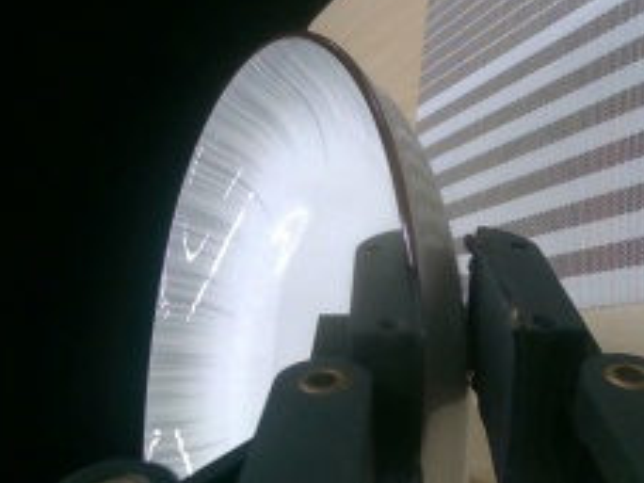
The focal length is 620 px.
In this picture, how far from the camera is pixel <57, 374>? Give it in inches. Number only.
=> 51.6
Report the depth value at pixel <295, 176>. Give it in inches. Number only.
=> 7.9
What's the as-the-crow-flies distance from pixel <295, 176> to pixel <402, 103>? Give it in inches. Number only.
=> 9.8
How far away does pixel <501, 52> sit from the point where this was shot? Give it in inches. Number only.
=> 13.3
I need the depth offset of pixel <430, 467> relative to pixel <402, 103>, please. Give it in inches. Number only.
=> -13.6
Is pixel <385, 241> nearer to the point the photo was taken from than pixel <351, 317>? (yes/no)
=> no
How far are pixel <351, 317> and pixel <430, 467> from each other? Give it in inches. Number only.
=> 0.9
